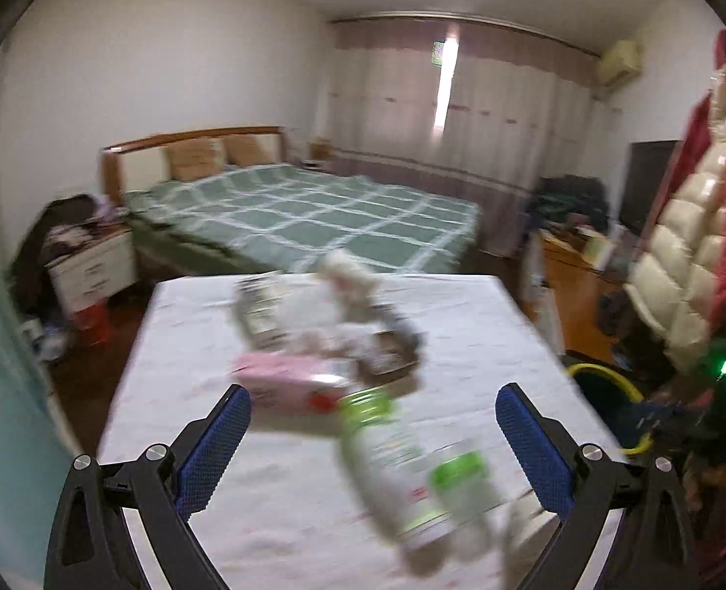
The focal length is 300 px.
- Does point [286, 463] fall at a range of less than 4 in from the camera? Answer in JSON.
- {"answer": false}
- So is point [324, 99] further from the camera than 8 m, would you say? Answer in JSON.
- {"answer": false}
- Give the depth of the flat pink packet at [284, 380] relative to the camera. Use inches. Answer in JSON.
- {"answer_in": 11.4}
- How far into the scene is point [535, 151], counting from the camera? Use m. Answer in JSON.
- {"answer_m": 2.388}
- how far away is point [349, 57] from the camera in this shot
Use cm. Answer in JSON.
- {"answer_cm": 271.2}
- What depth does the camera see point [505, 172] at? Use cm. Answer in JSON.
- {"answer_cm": 260.3}
